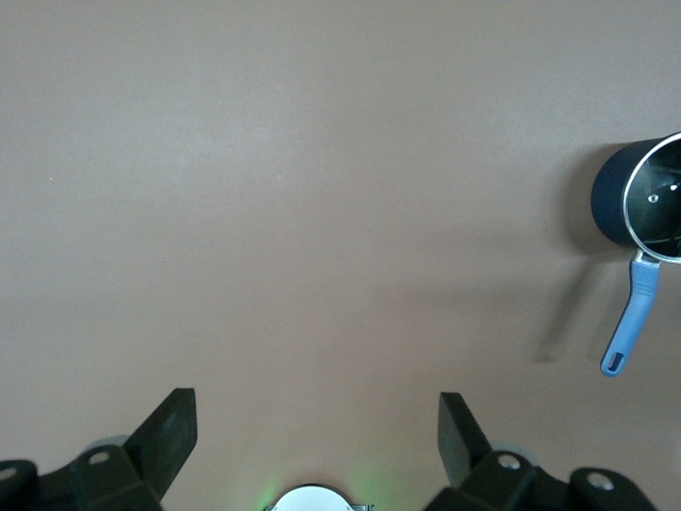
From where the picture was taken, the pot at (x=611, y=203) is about 55.8 centimeters away.
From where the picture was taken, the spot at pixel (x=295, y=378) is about 68.0 centimeters away.
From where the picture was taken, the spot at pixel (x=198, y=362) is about 67.8 centimeters away.
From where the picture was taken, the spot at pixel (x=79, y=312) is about 66.4 centimeters away.
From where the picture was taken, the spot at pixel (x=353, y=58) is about 58.4 centimeters away.
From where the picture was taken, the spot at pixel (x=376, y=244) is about 63.5 centimeters away.
